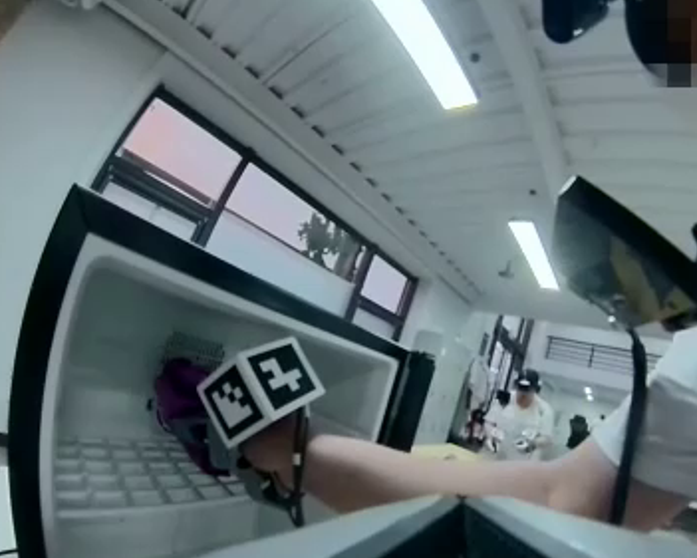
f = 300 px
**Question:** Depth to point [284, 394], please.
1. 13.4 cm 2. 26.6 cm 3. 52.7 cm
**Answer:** 2

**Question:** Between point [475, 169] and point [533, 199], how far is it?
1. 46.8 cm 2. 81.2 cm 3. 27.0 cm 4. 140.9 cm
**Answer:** 1

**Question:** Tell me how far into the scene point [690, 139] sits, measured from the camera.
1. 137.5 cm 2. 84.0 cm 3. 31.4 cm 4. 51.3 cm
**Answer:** 2

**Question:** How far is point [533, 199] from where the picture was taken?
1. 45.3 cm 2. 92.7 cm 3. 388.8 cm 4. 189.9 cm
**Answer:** 4

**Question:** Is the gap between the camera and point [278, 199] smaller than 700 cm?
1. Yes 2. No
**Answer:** 1

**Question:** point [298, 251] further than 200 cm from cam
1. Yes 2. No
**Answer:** 1

